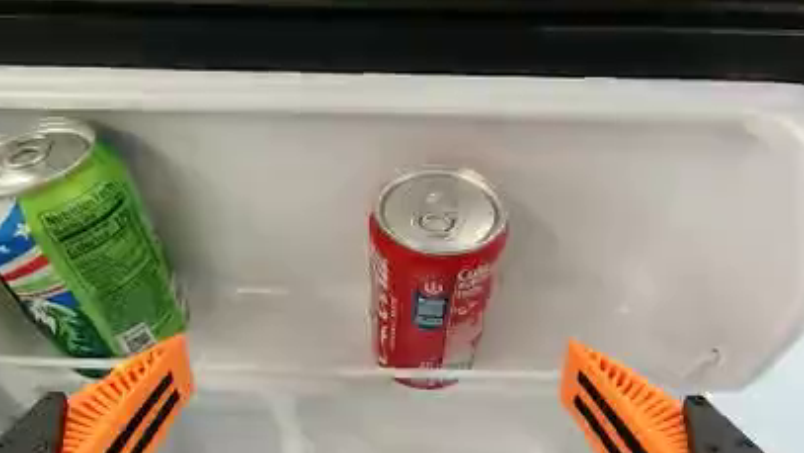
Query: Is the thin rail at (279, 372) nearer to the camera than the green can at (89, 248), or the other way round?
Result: the green can
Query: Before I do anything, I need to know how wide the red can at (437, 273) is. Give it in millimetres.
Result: 51 millimetres
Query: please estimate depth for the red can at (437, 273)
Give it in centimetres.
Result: 18.0 centimetres
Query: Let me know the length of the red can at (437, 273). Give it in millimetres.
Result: 90 millimetres
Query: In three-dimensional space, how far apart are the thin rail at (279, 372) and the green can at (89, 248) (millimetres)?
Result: 98 millimetres
